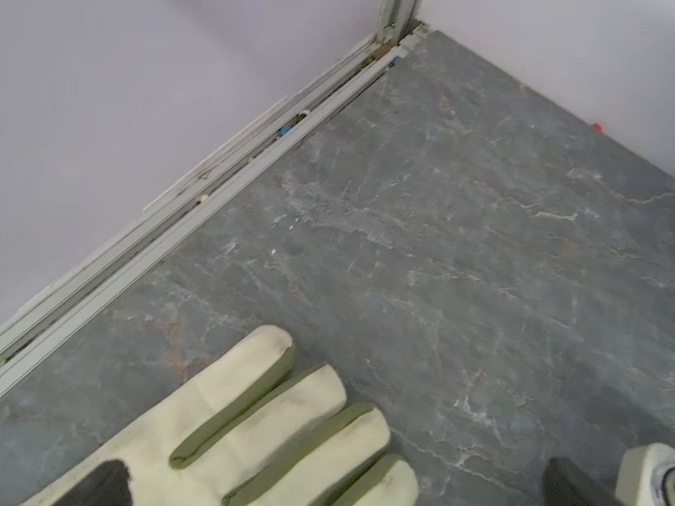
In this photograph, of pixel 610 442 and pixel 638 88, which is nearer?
pixel 610 442

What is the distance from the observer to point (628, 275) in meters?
0.346

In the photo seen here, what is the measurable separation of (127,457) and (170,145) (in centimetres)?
20.7

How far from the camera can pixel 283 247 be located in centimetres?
30.0

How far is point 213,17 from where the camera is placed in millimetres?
285

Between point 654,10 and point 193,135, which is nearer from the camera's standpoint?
point 193,135

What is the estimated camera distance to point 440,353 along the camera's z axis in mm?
283

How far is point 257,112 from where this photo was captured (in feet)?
1.280

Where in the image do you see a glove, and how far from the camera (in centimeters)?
(241,492), 21.1 centimeters

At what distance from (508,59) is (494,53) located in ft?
0.054

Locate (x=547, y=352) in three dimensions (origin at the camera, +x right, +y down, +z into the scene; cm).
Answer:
(14.7, 6.5, 29.8)

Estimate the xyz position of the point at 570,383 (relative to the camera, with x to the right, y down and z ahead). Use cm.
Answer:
(15.7, 8.3, 29.0)

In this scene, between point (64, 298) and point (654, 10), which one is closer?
point (64, 298)

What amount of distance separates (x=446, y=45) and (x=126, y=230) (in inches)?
14.53

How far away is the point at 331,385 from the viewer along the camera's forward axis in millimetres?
243

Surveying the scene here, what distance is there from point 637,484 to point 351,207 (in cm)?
22.6

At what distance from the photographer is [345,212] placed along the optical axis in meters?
0.325

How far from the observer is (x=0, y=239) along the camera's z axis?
9.53 inches
